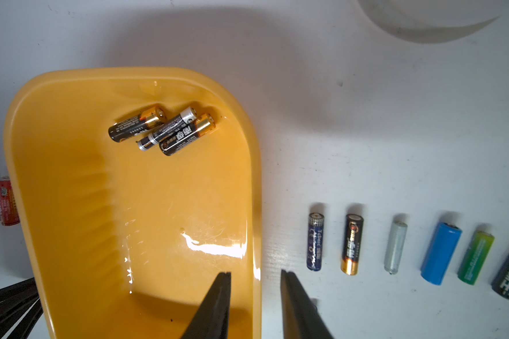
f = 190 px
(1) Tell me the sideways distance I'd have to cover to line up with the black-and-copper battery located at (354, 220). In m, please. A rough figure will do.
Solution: Right: 0.08 m
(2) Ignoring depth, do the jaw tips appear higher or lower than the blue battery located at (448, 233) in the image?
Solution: Lower
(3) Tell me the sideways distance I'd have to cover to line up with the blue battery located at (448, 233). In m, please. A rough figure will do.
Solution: Right: 0.16 m
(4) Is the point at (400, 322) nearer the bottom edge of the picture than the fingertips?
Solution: Yep
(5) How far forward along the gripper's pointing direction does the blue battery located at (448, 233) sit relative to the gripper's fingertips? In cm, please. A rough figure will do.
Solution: 6 cm
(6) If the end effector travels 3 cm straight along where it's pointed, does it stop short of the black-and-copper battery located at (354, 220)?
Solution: Yep
